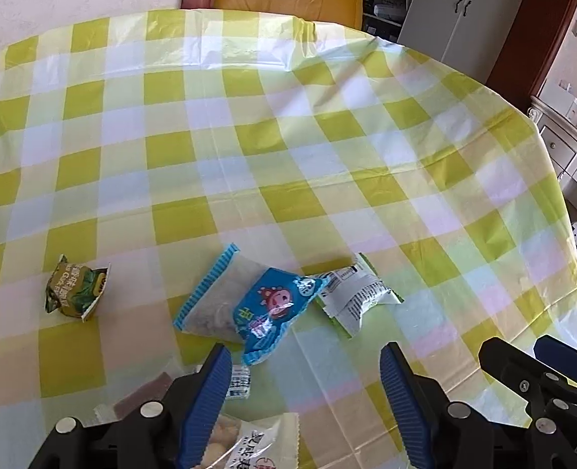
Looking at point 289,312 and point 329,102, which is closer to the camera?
point 289,312

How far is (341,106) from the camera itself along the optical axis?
16.58 inches

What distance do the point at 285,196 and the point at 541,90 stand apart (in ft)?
5.276

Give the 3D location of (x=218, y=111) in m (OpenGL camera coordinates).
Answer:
(-0.093, 0.165, -0.383)

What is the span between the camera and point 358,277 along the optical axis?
22.6 cm

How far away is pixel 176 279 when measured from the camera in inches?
9.12

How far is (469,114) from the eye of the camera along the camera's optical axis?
368 mm

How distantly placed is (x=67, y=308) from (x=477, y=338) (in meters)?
0.350

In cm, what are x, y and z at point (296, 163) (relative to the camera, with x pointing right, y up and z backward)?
(0.8, 8.5, -36.3)

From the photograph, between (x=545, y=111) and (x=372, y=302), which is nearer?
(x=372, y=302)

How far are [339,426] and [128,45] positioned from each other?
0.501 metres

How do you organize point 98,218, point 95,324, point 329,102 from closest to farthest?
point 95,324 < point 98,218 < point 329,102

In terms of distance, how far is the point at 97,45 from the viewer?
0.313m

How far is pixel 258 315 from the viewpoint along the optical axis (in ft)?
0.573

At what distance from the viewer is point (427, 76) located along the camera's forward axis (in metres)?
0.426

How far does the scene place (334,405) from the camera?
18.2 cm

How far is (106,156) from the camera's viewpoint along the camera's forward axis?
0.309 metres

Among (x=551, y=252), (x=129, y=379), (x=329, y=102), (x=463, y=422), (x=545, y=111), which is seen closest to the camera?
(x=463, y=422)

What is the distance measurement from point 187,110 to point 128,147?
9.2 centimetres

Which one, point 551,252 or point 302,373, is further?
point 551,252

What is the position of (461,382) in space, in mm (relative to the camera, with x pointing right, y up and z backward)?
(143, -119, -206)

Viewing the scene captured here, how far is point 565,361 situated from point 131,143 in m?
0.456

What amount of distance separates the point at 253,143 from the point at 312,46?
9.26 inches
